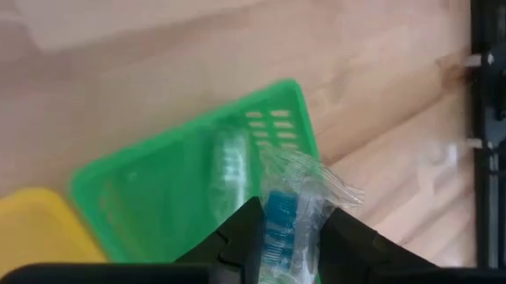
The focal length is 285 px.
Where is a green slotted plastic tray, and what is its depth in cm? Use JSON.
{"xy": [162, 205], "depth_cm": 17.7}
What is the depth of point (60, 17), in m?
0.138
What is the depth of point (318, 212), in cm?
9.2
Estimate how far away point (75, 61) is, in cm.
14.4
